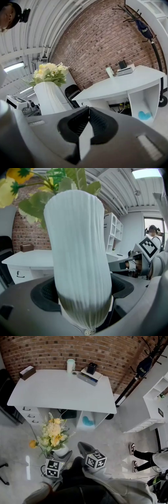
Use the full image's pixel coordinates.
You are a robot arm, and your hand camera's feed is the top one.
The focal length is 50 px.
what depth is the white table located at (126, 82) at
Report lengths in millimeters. 403 millimeters
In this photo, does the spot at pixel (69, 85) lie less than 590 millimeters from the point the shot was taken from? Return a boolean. False
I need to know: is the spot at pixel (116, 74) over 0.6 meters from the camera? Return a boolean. True
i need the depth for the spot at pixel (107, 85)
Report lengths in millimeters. 627 millimeters
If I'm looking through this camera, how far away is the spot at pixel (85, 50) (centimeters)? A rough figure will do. 99 centimeters
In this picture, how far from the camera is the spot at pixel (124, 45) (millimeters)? 562 millimeters
